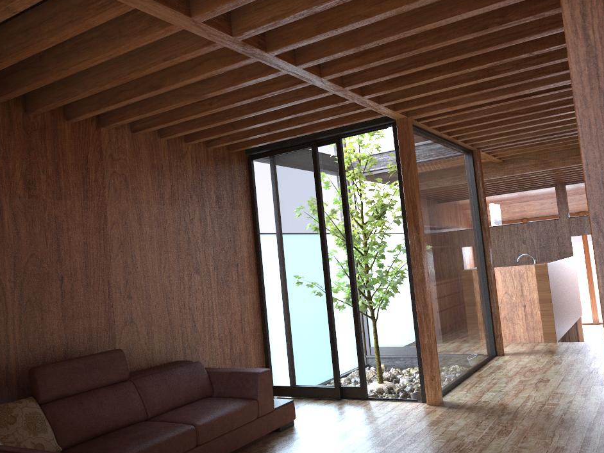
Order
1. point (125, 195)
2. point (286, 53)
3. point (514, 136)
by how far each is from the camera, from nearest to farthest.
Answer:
point (286, 53) < point (125, 195) < point (514, 136)

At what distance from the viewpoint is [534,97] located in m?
4.32

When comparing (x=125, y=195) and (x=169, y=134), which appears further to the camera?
(x=169, y=134)

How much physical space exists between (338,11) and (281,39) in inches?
13.3

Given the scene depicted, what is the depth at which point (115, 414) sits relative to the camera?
344 centimetres

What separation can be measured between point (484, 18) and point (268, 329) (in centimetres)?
341

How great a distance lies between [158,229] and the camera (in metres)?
4.40

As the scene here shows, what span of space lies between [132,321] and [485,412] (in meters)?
2.63

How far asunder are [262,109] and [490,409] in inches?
108

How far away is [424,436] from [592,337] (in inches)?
268

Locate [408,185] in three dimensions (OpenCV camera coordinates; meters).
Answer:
(0.86, -0.33, 4.56)

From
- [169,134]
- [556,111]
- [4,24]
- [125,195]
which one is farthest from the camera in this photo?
[556,111]

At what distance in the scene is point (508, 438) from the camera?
137 inches

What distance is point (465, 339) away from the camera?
5435 millimetres

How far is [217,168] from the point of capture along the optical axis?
5.08 m

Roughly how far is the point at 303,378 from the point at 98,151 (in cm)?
263

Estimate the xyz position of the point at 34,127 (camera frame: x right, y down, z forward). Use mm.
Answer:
(-1690, -624, 3620)

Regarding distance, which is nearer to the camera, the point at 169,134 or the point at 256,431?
the point at 256,431

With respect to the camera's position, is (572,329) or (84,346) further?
(572,329)

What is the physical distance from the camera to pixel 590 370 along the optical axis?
5092 millimetres

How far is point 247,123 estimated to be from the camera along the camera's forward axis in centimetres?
442

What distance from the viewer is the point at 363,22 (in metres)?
2.68

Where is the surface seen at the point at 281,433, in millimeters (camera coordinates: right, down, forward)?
(-149, 1488, 4094)
